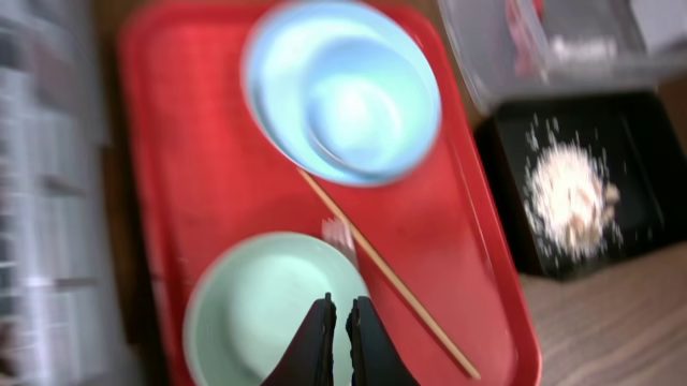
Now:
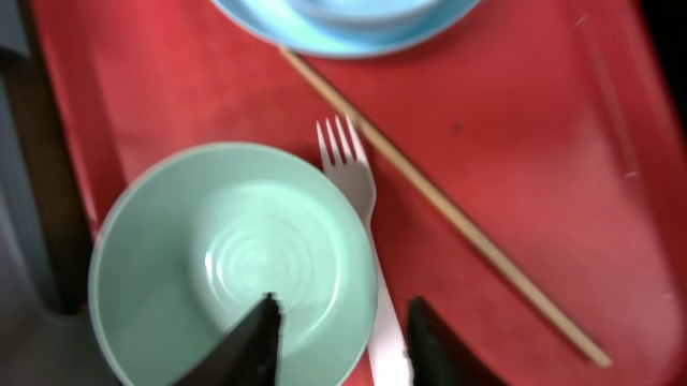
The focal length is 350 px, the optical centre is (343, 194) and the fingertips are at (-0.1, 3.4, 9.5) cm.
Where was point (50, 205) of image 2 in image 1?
[120, 261]
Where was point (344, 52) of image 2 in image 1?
[344, 180]
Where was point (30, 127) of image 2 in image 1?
[110, 201]
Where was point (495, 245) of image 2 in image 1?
[420, 304]
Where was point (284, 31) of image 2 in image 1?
[305, 161]
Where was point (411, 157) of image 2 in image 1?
[377, 247]
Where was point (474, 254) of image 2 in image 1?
[410, 310]
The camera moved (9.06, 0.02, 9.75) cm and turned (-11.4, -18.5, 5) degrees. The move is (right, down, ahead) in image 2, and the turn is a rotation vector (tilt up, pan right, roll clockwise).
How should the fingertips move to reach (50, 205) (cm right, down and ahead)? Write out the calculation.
Same point in image 1: (120, 261)
Lens distortion: small
Without the rotation = (120, 261) rotated by (11.4, 18.5, -5) degrees = (261, 198)
Shift in x = 261 − 50 = 211 px
Pixels from centre = 261 − 343 = -82 px
Depth = (focal length × move right − pixels from centre × move ahead) ÷ shift = (350 × 9.06 − (-82) × 9.75) ÷ 211 = (3171 − (-799.5)) ÷ 211 = 3970.5 ÷ 211 = 18.8 cm
Right of the camera ≈ -16.0 cm
Down from the camera ≈ 0.6 cm
Offset = (right, down, depth) − fingertips = (-16.0, 0.6, 18.8) − (-0.1, 3.4, 9.5) = (-15.9, -2.8, 9.3) cm
If I closed now, would that point be between the fingertips? no
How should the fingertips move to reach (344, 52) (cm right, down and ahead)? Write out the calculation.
Same point in image 1: (344, 180)
Lens distortion: small
Without the rotation = (344, 180) rotated by (11.4, 18.5, -5) degrees = (459, 100)
Shift in x = 459 − 344 = 115 px
Pixels from centre = 459 − 343 = 116 px
Depth = (focal length × move right − pixels from centre × move ahead) ÷ shift = (350 × 9.06 − 116 × 9.75) ÷ 115 = (3171 − 1131) ÷ 115 = 2040 ÷ 115 = 17.7 cm
Right of the camera = (x − centre x) × depth ÷ focal length = (344 − 343) × 17.7 ÷ 350 = 0.1 cm
Down from the camera = (y − centre y) × depth ÷ focal length = (52 − 194) × 17.7 ÷ 350 = -7.2 cm
Offset = (right, down, depth) − fingertips = (0.1, -7.2, 17.7) − (-0.1, 3.4, 9.5) = (0.2, -10.6, 8.2) cm
If I closed now, would that point be between the fingertips? no
